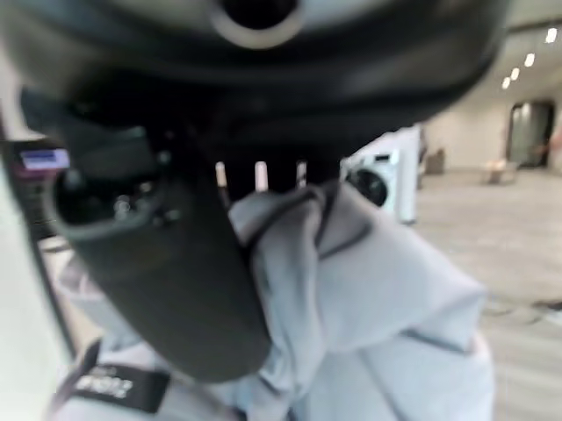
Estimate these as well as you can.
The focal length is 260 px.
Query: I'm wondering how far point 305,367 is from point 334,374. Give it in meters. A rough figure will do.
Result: 0.02 meters.
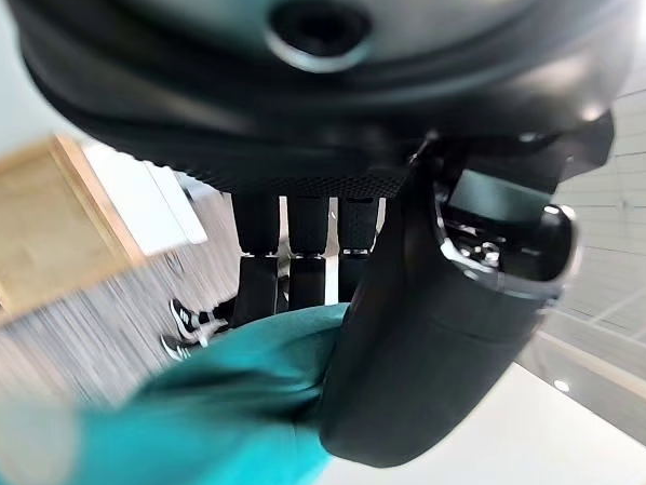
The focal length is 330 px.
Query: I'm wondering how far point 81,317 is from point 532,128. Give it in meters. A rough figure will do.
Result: 1.50 meters.
